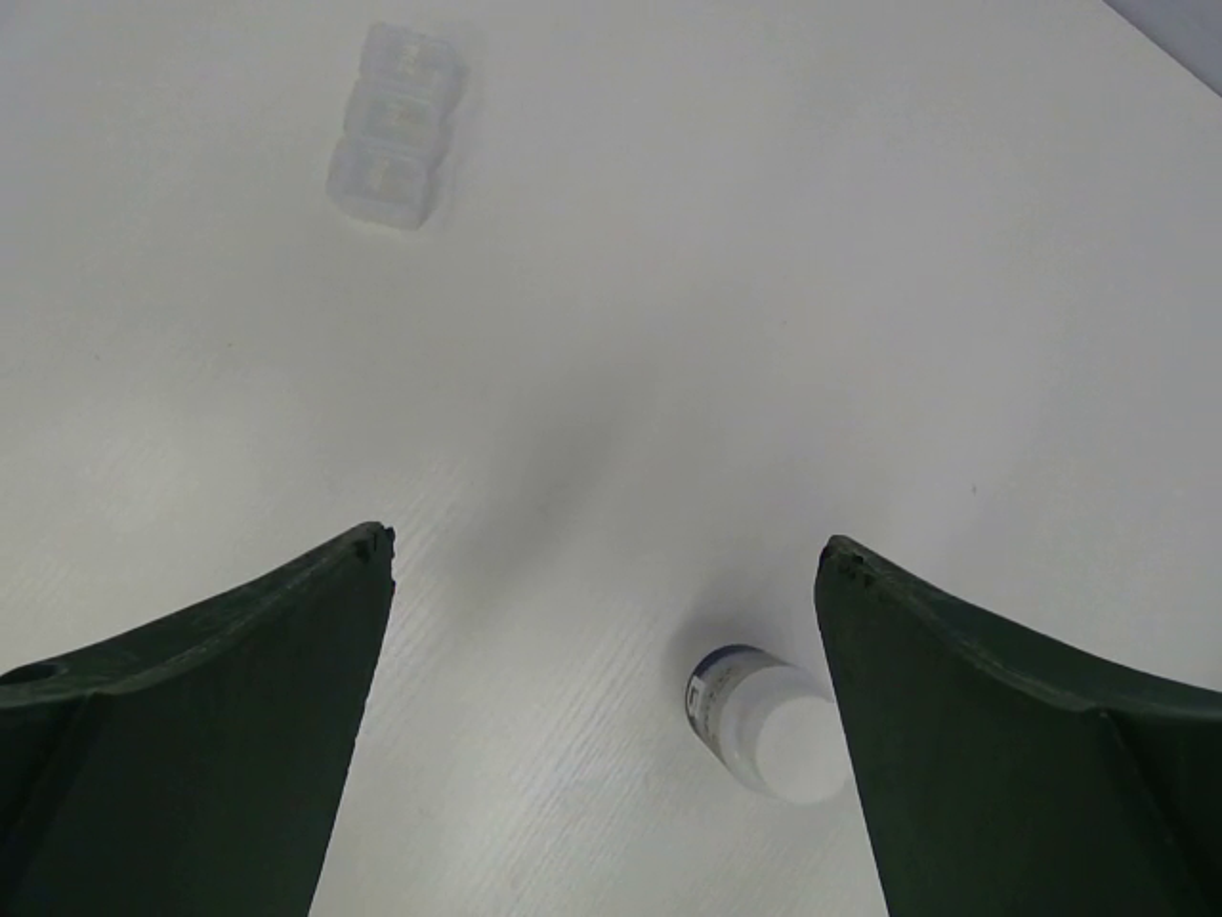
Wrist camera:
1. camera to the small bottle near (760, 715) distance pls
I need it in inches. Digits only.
10.7
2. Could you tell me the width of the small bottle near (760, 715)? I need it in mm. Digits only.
46
